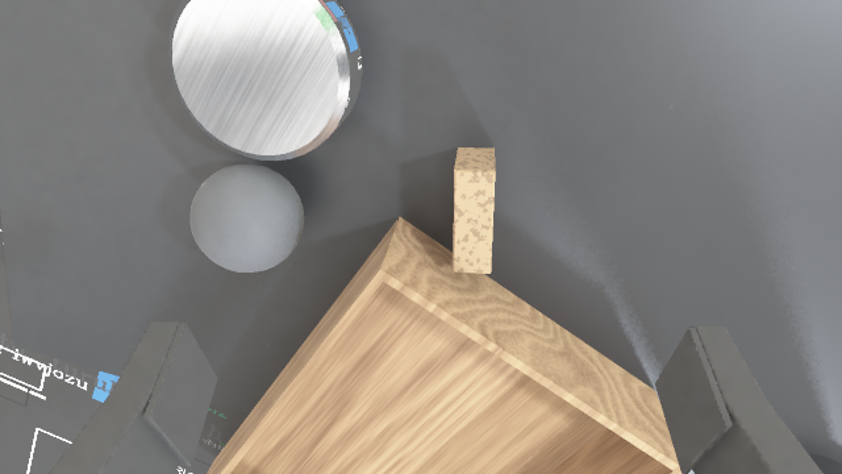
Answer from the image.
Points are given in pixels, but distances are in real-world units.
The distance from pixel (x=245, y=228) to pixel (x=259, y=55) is 7.9 cm.
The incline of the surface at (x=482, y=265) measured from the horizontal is 1°.
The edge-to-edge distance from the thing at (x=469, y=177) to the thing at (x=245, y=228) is 7.9 cm.
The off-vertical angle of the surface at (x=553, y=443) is 90°.
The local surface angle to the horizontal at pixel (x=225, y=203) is 38°.
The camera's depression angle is 63°.
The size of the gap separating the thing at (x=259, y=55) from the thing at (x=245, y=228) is 0.6 cm.
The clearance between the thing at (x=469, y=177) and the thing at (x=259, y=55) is 5.7 cm.
